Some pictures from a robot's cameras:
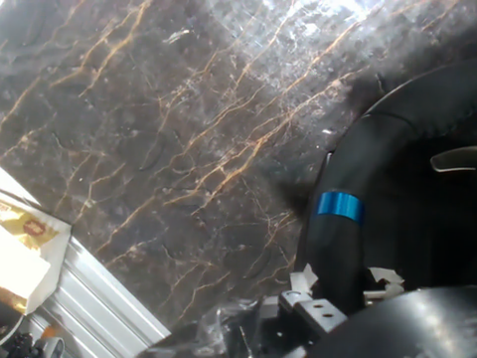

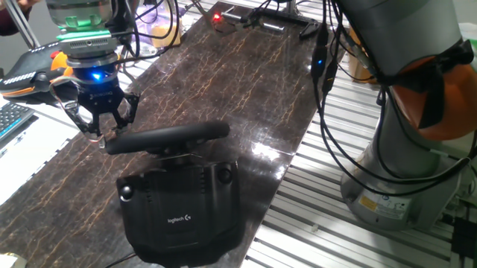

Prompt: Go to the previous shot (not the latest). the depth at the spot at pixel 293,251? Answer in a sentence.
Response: The z-distance from the camera to the spot at pixel 293,251 is 42.6 cm.

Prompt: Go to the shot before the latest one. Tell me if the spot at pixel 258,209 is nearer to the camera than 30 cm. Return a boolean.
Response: False

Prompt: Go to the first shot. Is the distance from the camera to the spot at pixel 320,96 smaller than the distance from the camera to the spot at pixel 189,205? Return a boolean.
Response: True

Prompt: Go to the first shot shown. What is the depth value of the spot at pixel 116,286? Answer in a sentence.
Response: The spot at pixel 116,286 lies at roughly 48.2 cm from the camera.

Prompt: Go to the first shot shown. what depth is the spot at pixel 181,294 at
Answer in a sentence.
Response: The distance from the camera to the spot at pixel 181,294 is 46.9 cm.

